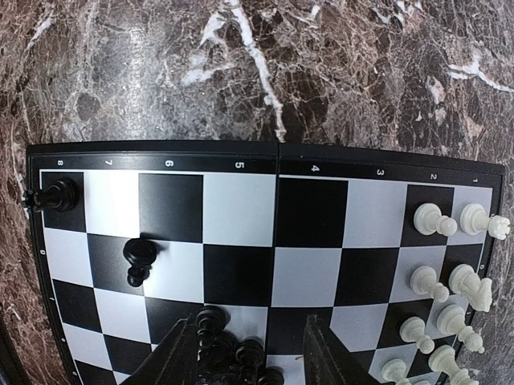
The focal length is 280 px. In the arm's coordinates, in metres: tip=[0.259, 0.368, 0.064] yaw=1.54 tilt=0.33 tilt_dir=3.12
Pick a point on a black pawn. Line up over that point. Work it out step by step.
Black pawn: at (140, 252)
Where the gripper would land: (250, 293)
Error right in the picture ≈ -0.049 m
Error up in the picture ≈ 0.024 m
Picture right, in the arm's axes = (cos(yaw), sin(yaw)) = (cos(1.54), sin(1.54)) = (0.031, 1.000)
Picture up, in the arm's axes = (-sin(yaw), cos(yaw)) = (-1.000, 0.031)
Move = error right × picture right + error up × picture up = -0.049 × (0.031, 1.000) + 0.024 × (-1.000, 0.031) = (-0.026, -0.048) m
Goal = tip + move = (0.259, 0.368) + (-0.026, -0.048) = (0.233, 0.320) m
Length of the move = √((-0.026)² + (-0.048)²) = 0.055 m
Lined up already (within 0.02 m)? 0.055 ≥ 0.02, so no
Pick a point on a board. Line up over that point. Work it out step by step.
Board: at (275, 234)
Where the gripper would land: (250, 293)
Error right in the picture ≈ 0.011 m
Error up in the picture ≈ 0.030 m
Picture right, in the arm's axes = (cos(yaw), sin(yaw)) = (cos(1.54), sin(1.54)) = (0.031, 1.000)
Picture up, in the arm's axes = (-sin(yaw), cos(yaw)) = (-1.000, 0.031)
Move = error right × picture right + error up × picture up = 0.011 × (0.031, 1.000) + 0.030 × (-1.000, 0.031) = (-0.030, 0.012) m
Goal = tip + move = (0.259, 0.368) + (-0.030, 0.012) = (0.229, 0.380) m
Length of the move = √((-0.030)² + 0.012²) = 0.032 m
Lined up already (within 0.02 m)? 0.032 ≥ 0.02, so no
